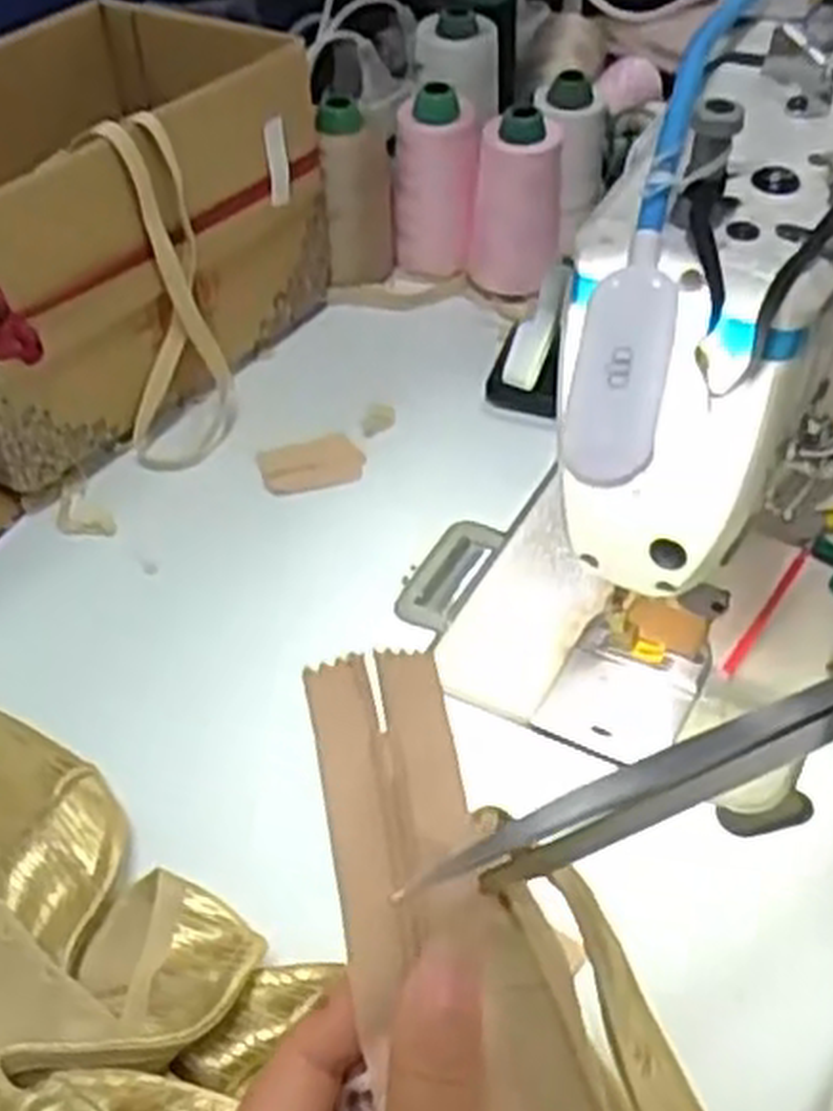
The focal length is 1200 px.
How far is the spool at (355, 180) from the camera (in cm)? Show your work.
Edges: (348, 99), (363, 286)
True span ≈ 11.5 cm
Apparent span = √((363 − 348)² + (286 − 99)²) = 188 px
Distance from the camera = focal length × true span ÷ apparent span = 1200 × 11.5 ÷ 188 = 73.4 cm
